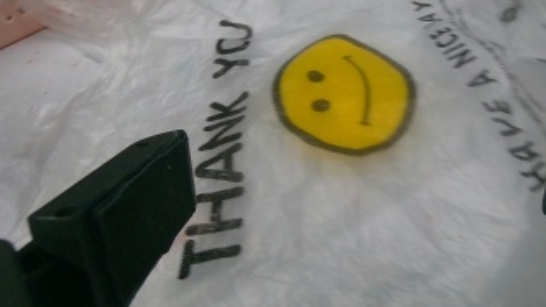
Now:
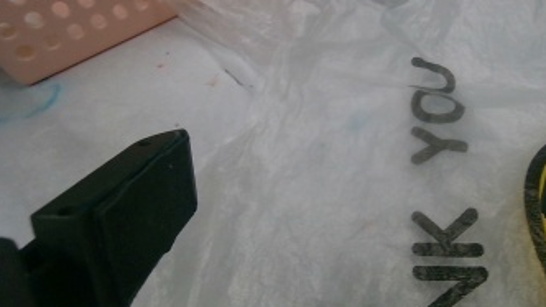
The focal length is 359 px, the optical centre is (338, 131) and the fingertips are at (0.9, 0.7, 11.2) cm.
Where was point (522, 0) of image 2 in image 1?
out of view
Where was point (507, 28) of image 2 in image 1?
out of view
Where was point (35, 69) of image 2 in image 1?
out of view
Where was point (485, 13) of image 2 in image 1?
out of view
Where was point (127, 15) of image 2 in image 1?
out of view
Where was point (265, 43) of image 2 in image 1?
[113, 29]
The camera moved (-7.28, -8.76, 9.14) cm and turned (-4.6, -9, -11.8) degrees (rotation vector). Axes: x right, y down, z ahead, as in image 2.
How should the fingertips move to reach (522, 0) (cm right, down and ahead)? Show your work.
Match in image 1: out of view, so can't triangulate
Depth ≈ 22.8 cm
Right of the camera = (x - centre x) · depth / focal length = (522 - 338) · 22.8 / 359 = 11.7 cm
Down from the camera = (y - centre y) · depth / focal length = (0 - 131) · 22.8 / 359 = -8.3 cm
Offset = (right, down, depth) - fingertips = (11.7, -8.3, 22.8) - (0.9, 0.7, 11.2) = (10.8, -9.0, 11.6) cm
Would closing now pinch that exact spot? no
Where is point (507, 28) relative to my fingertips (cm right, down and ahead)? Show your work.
Match in image 1: out of view, so can't triangulate
Depth ≈ 21.4 cm
Right of the camera = (x - centre x) · depth / focal length = (507 - 338) · 21.4 / 359 = 10.1 cm
Down from the camera = (y - centre y) · depth / focal length = (28 - 131) · 21.4 / 359 = -6.1 cm
Offset = (right, down, depth) - fingertips = (10.1, -6.1, 21.4) - (0.9, 0.7, 11.2) = (9.2, -6.8, 10.2) cm
Would closing now pinch that exact spot? no
